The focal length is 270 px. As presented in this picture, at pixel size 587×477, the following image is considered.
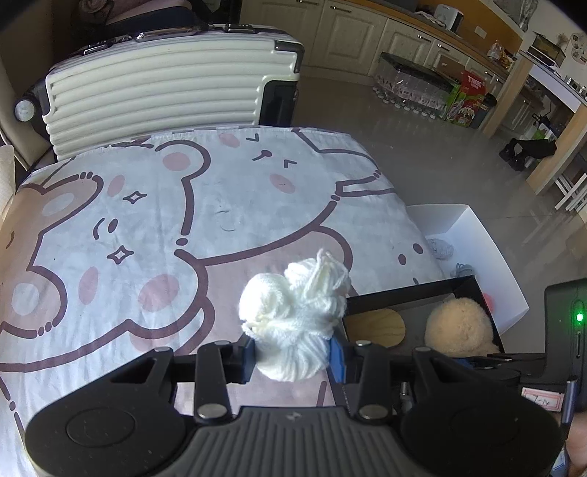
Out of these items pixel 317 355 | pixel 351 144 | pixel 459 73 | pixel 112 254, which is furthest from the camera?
pixel 459 73

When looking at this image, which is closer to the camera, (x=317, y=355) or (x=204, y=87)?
(x=317, y=355)

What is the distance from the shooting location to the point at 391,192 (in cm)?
45.1

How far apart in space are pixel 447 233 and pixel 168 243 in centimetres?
67.4

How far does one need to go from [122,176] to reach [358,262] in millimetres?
386

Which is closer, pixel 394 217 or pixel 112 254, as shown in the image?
pixel 112 254

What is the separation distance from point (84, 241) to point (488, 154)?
1804 mm

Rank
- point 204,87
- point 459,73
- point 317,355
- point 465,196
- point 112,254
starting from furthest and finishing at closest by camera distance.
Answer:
point 459,73 > point 465,196 > point 204,87 > point 112,254 > point 317,355

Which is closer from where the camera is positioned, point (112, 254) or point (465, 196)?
point (112, 254)

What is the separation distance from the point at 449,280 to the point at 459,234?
455 millimetres

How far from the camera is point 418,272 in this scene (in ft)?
1.194

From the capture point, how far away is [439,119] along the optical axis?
49.02 inches

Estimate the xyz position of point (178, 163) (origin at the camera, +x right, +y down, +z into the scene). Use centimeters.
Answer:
(-18.3, -16.7, 39.0)

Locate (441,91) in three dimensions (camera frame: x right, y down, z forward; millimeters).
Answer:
(792, -935, 1069)

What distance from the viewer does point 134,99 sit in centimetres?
34.2

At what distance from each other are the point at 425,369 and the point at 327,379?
8.03 inches

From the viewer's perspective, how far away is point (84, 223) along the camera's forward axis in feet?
1.000

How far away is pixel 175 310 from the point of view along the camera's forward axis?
10.70 inches

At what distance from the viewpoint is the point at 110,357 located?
0.229 metres

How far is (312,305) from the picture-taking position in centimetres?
13.4

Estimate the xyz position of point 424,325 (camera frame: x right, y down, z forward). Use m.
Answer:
(0.168, 0.073, 0.315)

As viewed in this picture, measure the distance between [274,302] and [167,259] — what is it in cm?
22.3

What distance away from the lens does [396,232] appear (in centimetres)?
39.6
